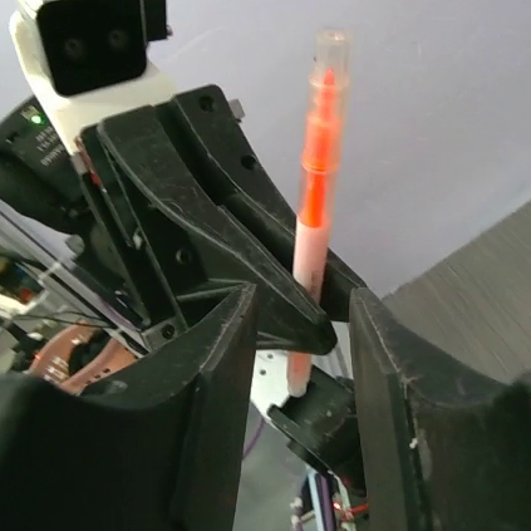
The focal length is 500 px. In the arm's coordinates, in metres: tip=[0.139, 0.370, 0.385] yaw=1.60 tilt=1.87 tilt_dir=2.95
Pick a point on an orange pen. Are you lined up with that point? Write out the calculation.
Orange pen: at (329, 80)
Going straight down, the gripper lands at: (322, 320)
Offset right in the image ≈ 0.042 m
Offset up in the image ≈ -0.004 m
Image right, in the arm's axes = (cos(yaw), sin(yaw)) = (cos(1.60), sin(1.60)) = (-0.029, 1.000)
Image up, in the arm's axes = (-sin(yaw), cos(yaw)) = (-1.000, -0.029)
Move = offset right * image right + offset up * image up = 0.042 * (-0.029, 1.000) + (-0.004) * (-1.000, -0.029) = (0.003, 0.042) m
Target = tip + move = (0.139, 0.370) + (0.003, 0.042) = (0.142, 0.412) m
Length of the move = sqrt(0.003^2 + 0.042^2) = 0.042 m
Lined up (within 0.02 m)? 0.042 >= 0.02, so no
